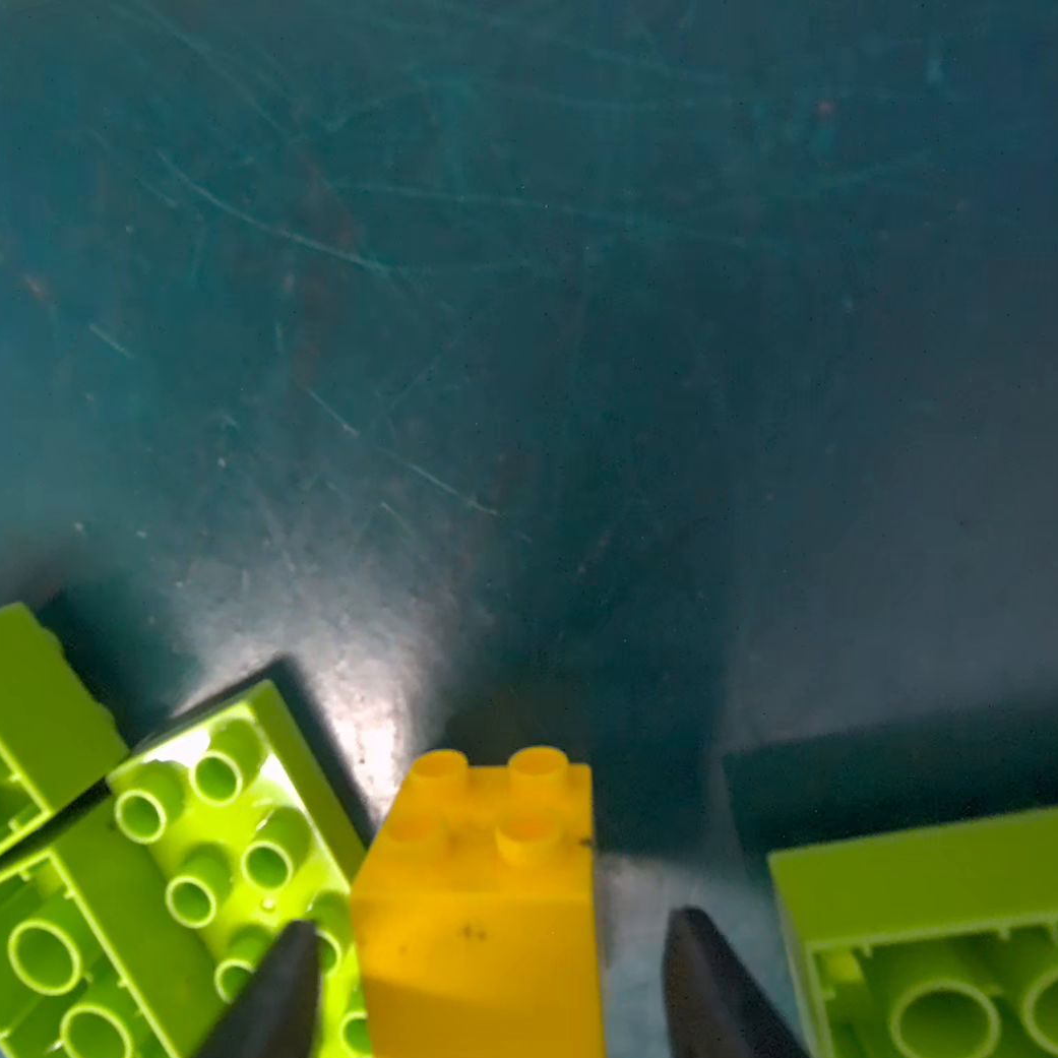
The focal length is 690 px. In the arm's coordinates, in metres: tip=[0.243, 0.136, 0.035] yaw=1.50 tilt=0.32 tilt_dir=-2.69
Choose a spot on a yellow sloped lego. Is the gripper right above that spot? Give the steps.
Yellow sloped lego: at (485, 949)
Going straight down, the gripper lands at: (463, 953)
Error right in the picture ≈ 0.005 m
Error up in the picture ≈ 0.011 m
Picture right, in the arm's axes = (cos(yaw), sin(yaw)) = (cos(1.50), sin(1.50)) = (0.071, 0.997)
Picture up, in the arm's axes = (-sin(yaw), cos(yaw)) = (-0.997, 0.071)
Move = error right × picture right + error up × picture up = 0.005 × (0.071, 0.997) + 0.011 × (-0.997, 0.071) = (-0.011, 0.006) m
Goal = tip + move = (0.243, 0.136) + (-0.011, 0.006) = (0.232, 0.142) m
Distance to move = √((-0.011)² + 0.006²) = 0.013 m
Lined up (within 0.02 m)? 0.013 < 0.02, so yes
